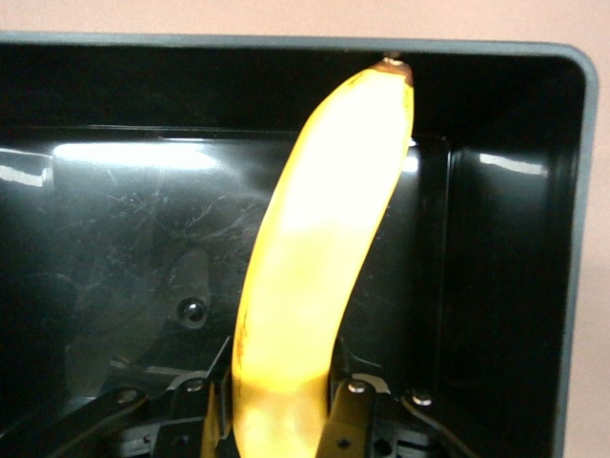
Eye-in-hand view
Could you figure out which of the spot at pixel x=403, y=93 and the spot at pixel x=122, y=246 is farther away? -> The spot at pixel x=122, y=246
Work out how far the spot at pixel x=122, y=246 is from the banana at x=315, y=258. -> 16.1 cm
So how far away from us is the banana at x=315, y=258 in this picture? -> 11.2 cm
